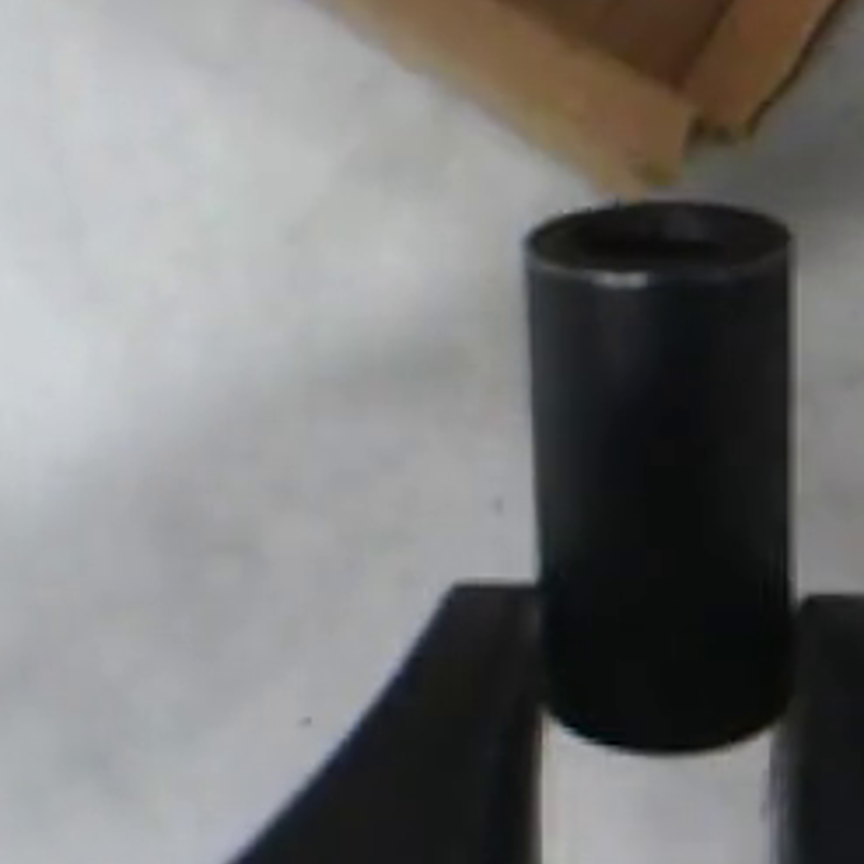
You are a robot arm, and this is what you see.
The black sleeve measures 1.7 cm across.
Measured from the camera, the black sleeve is 11.0 cm away.
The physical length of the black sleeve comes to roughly 3.7 cm.
